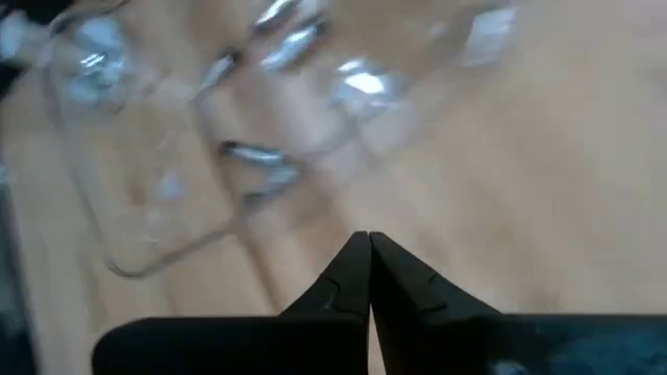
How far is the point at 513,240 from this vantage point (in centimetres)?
17.9

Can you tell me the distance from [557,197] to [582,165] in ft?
0.06

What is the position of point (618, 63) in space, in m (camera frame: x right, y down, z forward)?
(0.137, -0.061, 0.164)

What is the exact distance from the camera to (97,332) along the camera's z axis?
1.100 feet

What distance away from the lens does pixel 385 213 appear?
0.21 metres

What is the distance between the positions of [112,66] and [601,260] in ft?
1.40

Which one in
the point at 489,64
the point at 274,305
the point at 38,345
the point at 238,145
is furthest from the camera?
the point at 38,345

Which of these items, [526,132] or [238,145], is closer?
[526,132]

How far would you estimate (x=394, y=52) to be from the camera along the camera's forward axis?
0.22 metres

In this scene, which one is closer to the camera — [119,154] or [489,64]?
[489,64]

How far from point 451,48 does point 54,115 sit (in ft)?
1.53

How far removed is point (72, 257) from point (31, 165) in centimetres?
15.8

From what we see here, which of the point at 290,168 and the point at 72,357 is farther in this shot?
the point at 72,357

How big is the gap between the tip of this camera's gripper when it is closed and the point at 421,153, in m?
0.11

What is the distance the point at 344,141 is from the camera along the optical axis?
22.7 cm

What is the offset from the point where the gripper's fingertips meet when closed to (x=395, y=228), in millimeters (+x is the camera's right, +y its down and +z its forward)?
(25, 6, 98)

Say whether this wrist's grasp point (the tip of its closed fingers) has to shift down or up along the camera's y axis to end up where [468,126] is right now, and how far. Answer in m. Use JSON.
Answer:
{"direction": "up", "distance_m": 0.054}

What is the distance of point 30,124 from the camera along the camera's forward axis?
1.439 ft

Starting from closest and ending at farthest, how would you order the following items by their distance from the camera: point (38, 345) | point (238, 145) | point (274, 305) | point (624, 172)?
point (624, 172), point (274, 305), point (238, 145), point (38, 345)

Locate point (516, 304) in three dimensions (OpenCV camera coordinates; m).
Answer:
(0.094, 0.061, 0.177)

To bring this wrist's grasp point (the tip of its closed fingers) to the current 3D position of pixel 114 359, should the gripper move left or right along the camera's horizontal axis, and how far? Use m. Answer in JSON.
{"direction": "left", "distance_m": 0.034}

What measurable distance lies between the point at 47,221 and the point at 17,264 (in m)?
0.08

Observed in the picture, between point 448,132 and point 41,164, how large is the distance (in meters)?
0.49

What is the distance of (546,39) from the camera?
17.8 cm

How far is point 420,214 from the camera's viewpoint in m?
0.20

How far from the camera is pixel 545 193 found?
0.17 meters

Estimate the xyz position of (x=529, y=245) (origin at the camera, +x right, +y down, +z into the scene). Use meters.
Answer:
(0.100, 0.030, 0.176)
